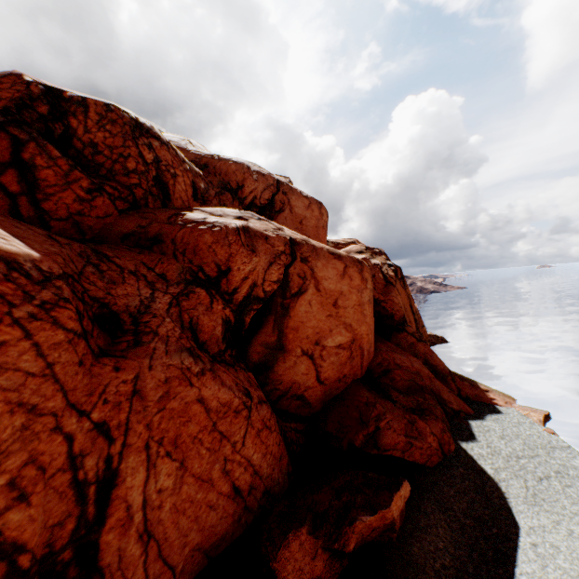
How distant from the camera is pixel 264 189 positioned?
30.2m

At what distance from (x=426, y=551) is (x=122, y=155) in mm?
22088

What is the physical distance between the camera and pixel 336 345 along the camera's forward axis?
63.3 ft

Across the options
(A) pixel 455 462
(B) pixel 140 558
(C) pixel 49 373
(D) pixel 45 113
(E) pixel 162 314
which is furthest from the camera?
(A) pixel 455 462

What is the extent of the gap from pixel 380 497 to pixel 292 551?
347cm

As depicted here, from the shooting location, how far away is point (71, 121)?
48.7 feet

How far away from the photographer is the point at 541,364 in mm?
34176

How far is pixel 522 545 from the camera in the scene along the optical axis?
1134cm

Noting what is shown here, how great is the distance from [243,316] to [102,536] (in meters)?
9.31

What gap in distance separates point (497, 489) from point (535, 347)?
35.7m

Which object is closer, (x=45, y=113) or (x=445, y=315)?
(x=45, y=113)

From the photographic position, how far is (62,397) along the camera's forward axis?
748cm

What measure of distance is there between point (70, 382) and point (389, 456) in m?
14.2

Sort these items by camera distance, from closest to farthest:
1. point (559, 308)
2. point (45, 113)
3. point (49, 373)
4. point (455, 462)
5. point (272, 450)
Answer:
point (49, 373) → point (272, 450) → point (45, 113) → point (455, 462) → point (559, 308)

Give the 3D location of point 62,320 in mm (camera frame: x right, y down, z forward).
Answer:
(-5769, 794, 7611)

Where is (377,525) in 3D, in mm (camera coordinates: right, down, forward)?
(2923, 7841, 9807)

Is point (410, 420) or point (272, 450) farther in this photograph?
point (410, 420)

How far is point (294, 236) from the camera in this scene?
1984cm

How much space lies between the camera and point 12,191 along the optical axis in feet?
41.1

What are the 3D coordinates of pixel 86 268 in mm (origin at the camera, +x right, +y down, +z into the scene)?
(-6769, -697, 9964)

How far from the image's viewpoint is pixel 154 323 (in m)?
11.2

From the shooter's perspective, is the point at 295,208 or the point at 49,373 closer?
the point at 49,373

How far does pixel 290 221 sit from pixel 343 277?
1403cm
